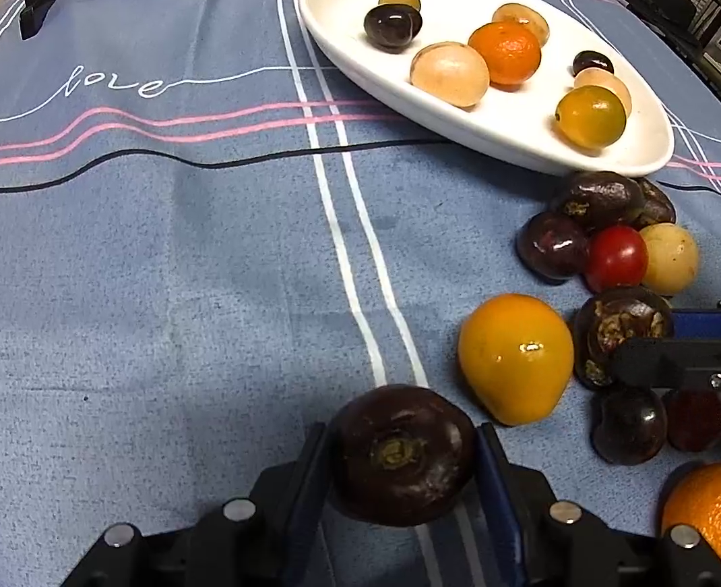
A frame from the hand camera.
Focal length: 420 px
Input: closer to camera: pixel (112, 155) or pixel (370, 121)? Answer in JSON.
Output: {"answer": "pixel (112, 155)"}
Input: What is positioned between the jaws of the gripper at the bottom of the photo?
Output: A dark, round fruit
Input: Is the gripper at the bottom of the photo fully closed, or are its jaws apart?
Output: The jaws are apart, with an object between them.
Input: Tell me how far into the scene the spot seen at (131, 304) sits, measured from the camera. Report lengths in cm. A rough figure will do. Answer in JSON.
Output: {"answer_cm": 13}
Input: Find the distance between the mangosteen seen at (401, 456) and the camera. Report lengths in cm. A rough figure will do. Answer in JSON.
Output: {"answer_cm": 10}
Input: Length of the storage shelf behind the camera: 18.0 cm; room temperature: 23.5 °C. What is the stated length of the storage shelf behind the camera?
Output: 18.0 cm
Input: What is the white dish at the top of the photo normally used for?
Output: It is normally used for holding or serving food.
